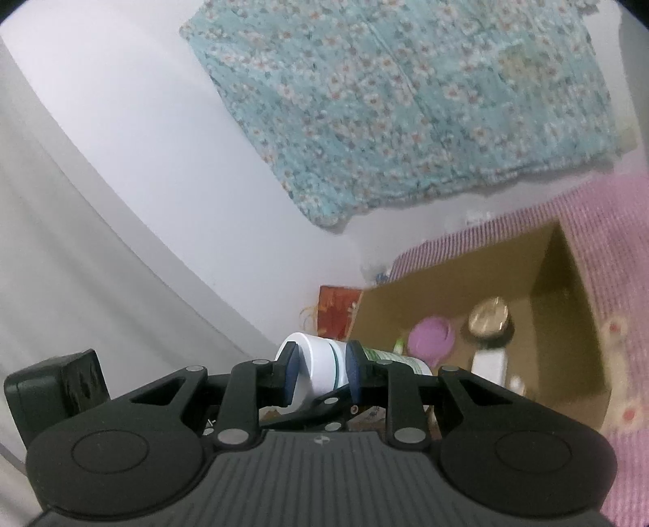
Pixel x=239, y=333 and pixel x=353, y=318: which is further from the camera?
pixel x=239, y=333
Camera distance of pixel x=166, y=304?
103.2cm
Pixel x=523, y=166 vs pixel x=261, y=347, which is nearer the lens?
pixel x=523, y=166
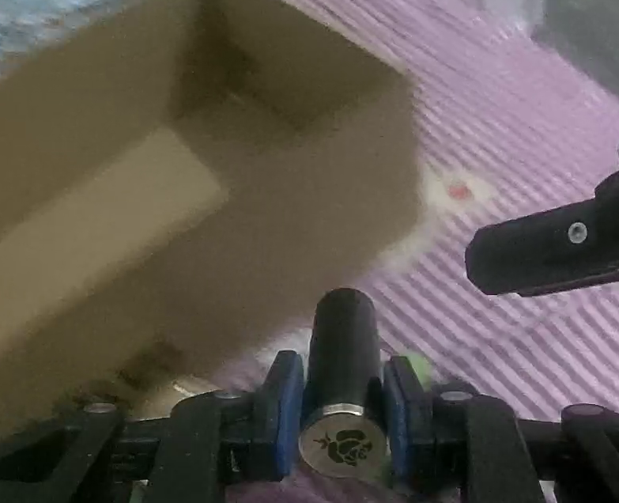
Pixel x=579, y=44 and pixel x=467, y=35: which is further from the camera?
pixel x=579, y=44
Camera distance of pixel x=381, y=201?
29.5cm
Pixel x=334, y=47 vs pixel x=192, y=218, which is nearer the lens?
pixel x=192, y=218
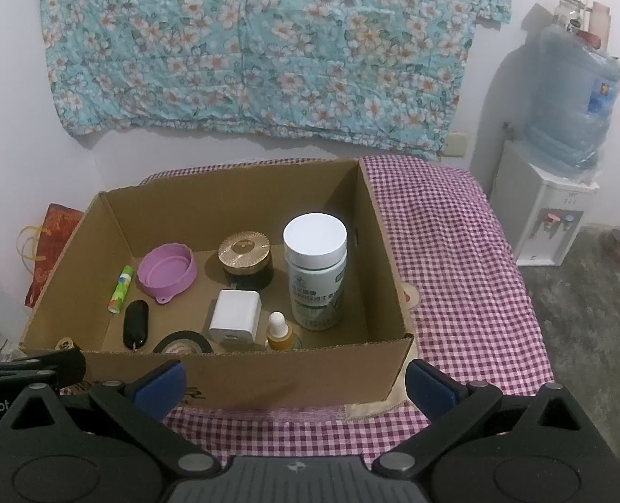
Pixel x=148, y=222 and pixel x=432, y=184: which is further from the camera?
pixel x=432, y=184
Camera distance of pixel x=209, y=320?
33.7cm
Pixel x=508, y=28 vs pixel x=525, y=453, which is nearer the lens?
pixel x=525, y=453
